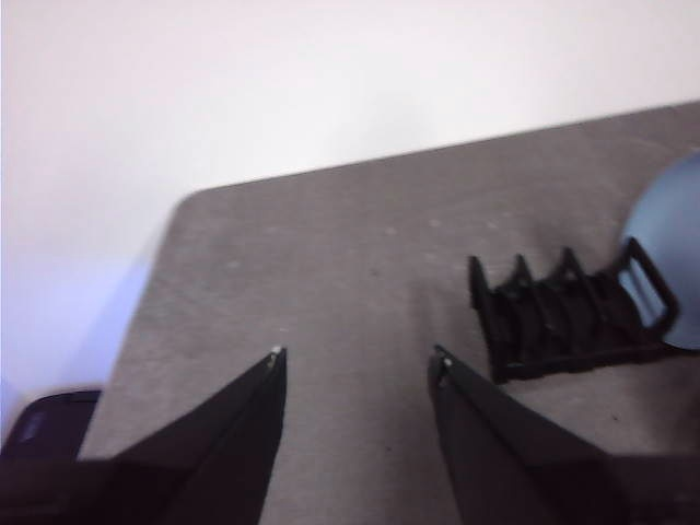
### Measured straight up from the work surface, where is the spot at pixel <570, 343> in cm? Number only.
2.5

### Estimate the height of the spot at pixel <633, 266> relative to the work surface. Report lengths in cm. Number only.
4.1

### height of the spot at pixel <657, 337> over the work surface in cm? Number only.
3.0

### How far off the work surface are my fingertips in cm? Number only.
37.1

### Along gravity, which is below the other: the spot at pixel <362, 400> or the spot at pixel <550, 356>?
spot at pixel <362, 400>

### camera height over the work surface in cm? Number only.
48.1

